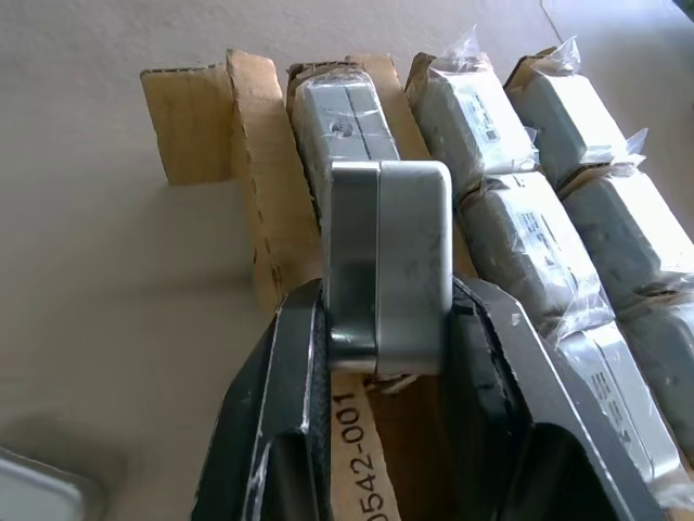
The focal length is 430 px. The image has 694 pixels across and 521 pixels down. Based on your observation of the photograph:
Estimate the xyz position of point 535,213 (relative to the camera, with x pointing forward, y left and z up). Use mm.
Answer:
(132, -60, 14)

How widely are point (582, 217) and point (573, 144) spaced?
0.025 meters

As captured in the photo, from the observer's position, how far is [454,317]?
0.078m

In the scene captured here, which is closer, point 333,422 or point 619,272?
point 333,422

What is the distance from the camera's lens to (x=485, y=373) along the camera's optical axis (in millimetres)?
64

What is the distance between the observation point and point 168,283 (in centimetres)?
14.7

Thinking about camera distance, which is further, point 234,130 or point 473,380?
point 234,130

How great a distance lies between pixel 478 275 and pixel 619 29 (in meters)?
0.225

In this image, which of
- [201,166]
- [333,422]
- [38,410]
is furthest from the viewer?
[201,166]

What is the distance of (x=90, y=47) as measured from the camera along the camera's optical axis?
17.9 centimetres

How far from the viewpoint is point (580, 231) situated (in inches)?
5.77

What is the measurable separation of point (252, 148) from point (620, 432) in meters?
0.130

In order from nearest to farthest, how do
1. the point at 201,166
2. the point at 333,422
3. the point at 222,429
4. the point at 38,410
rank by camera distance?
the point at 222,429 → the point at 333,422 → the point at 38,410 → the point at 201,166

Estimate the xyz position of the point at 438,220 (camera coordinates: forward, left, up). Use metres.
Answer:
(0.081, -0.018, 0.007)

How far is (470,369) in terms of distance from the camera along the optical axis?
65 mm

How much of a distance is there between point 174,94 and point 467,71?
0.326 feet

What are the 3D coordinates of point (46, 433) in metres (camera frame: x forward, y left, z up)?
(0.123, 0.085, -0.051)

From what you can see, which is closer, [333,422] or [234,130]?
[333,422]

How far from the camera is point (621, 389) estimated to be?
11.4cm

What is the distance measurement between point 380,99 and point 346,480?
0.123m

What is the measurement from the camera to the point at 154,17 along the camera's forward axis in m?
0.193

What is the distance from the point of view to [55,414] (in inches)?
4.93

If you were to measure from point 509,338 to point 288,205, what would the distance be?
3.17 inches
